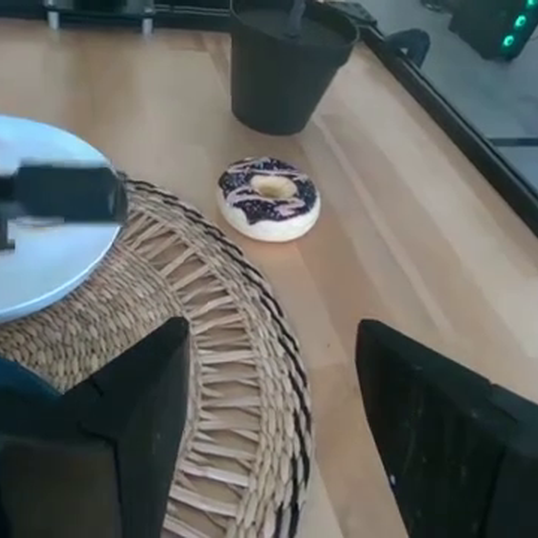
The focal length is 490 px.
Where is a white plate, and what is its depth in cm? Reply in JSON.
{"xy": [33, 274], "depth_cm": 31.0}
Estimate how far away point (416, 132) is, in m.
0.542
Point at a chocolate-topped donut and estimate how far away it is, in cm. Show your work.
Position in the image: (269, 202)
Edges: (218, 199), (319, 199)
Size in pixels = 319 - 218 = 101 px
Actual size ≈ 7.9 cm
Depth = focal length × actual size / size in pixels = 490 × 7.9 / 101 = 38.3 cm
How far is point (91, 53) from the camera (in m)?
0.538
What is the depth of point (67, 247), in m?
0.329
